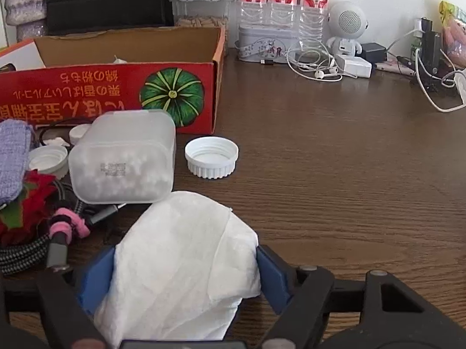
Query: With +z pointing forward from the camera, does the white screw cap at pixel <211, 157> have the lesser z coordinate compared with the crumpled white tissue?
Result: no
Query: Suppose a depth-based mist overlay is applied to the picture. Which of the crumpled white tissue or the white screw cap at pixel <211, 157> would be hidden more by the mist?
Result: the white screw cap
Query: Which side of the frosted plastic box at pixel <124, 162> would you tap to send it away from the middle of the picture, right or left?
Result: right
